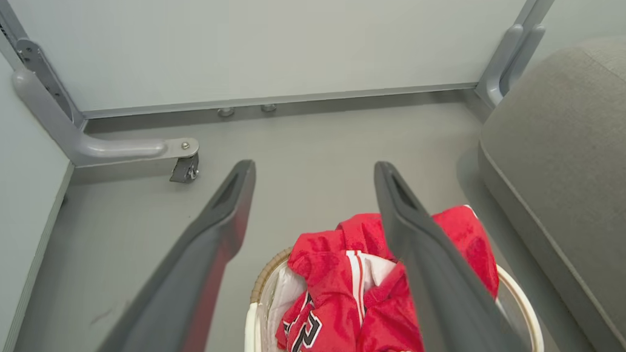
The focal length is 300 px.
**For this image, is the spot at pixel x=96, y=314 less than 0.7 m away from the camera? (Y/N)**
Y.

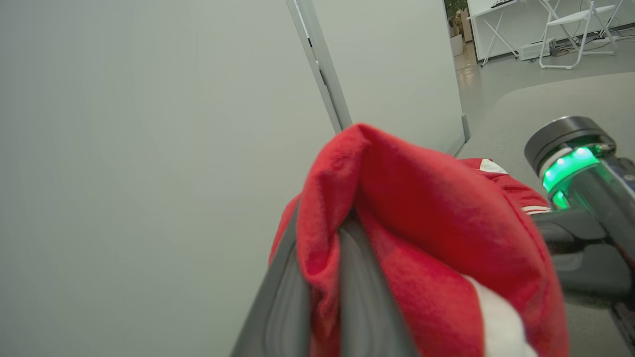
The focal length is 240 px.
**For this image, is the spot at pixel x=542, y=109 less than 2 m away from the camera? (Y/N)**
Y.

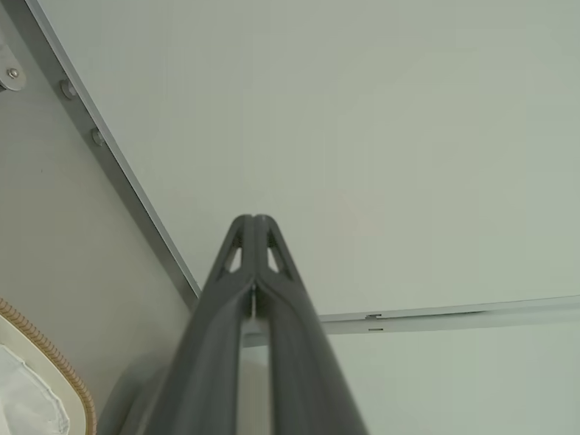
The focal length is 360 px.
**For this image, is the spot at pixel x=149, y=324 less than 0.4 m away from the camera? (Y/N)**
N.

